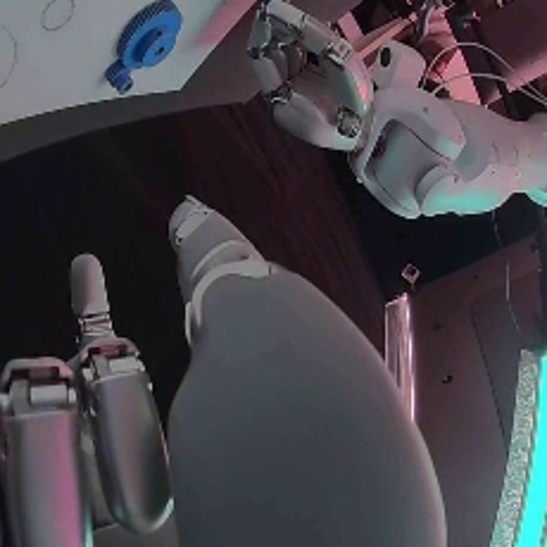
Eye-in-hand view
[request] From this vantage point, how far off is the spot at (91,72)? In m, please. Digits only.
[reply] 0.226
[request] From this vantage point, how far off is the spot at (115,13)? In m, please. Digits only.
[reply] 0.191
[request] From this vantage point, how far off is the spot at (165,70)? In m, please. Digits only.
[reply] 0.331
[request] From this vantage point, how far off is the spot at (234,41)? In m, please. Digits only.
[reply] 0.413
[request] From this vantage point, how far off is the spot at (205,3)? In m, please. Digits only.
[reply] 0.272
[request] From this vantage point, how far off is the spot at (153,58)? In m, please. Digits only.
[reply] 0.248
